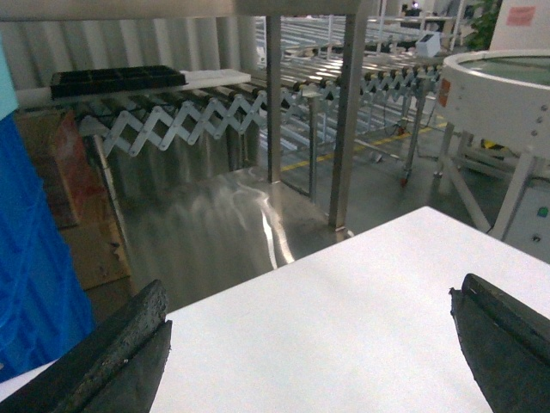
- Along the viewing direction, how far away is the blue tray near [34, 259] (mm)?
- 492 millimeters
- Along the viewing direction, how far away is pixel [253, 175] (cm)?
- 146.5 centimeters
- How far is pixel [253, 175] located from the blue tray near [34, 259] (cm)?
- 102.5 centimeters
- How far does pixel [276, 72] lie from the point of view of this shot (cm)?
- 118.2 centimeters
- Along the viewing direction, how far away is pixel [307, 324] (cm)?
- 44.3 centimeters
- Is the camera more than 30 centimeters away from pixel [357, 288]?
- yes
